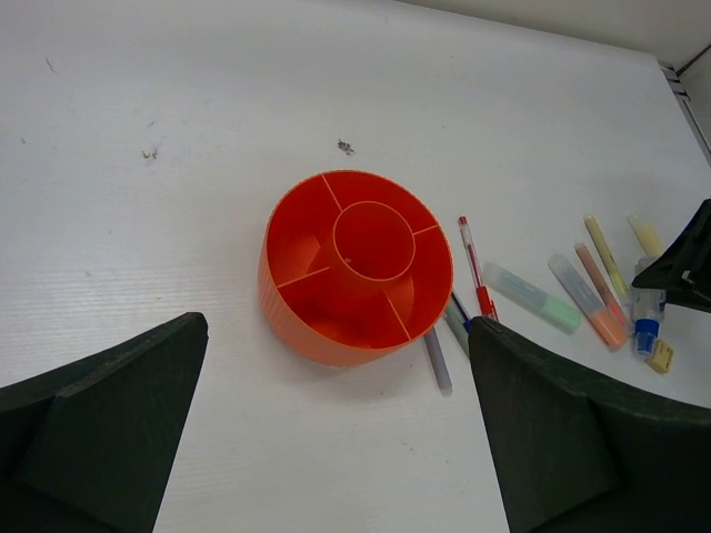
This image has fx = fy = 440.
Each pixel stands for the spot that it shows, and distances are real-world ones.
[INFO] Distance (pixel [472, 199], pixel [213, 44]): 33.9 centimetres
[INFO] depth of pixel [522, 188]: 53.5 centimetres
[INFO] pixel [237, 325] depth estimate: 37.0 centimetres
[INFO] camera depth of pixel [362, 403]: 37.7 centimetres
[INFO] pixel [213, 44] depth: 47.7 centimetres
